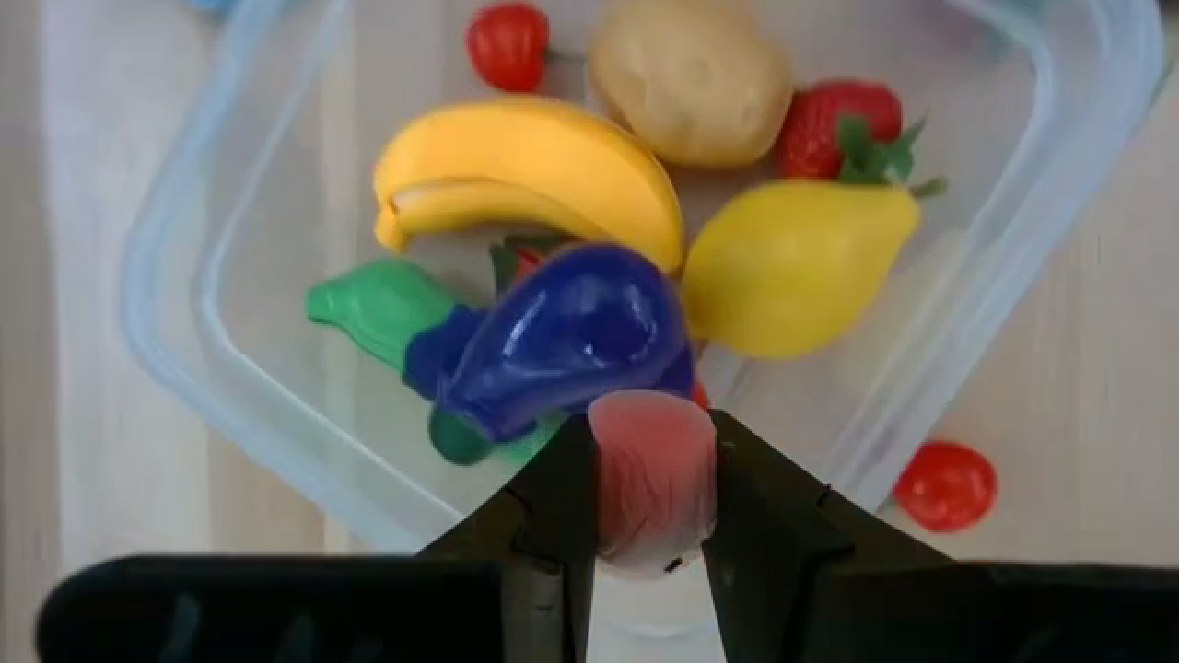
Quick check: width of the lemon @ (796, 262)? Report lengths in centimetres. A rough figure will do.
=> 5 centimetres
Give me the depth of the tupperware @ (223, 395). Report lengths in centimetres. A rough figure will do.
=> 21 centimetres
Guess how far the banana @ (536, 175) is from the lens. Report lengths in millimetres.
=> 160 millimetres
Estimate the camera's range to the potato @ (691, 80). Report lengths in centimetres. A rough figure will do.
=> 15 centimetres
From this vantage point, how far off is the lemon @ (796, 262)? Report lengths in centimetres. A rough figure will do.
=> 14 centimetres
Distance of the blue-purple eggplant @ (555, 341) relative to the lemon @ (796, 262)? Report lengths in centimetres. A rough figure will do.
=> 6 centimetres
